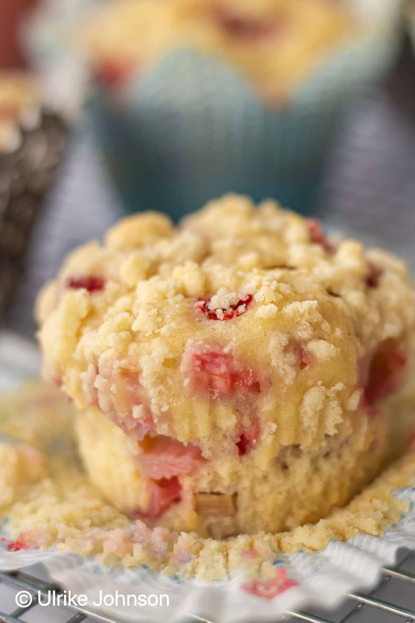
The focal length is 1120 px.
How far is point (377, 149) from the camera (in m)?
0.378
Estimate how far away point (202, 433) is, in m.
0.180
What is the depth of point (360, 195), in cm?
35.5
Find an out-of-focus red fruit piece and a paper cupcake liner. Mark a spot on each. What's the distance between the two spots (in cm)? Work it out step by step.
Out-of-focus red fruit piece: at (168, 458), depth ≈ 18.6 cm
Paper cupcake liner: at (227, 130), depth ≈ 30.8 cm
Offset in the image plane ≈ 7.5 cm
Depth offset = 30.8 − 18.6 = 12.2 cm
Total distance = √(offset in the image plane² + depth offset²) = √(7.5² + 12.2²) = 14.3 cm
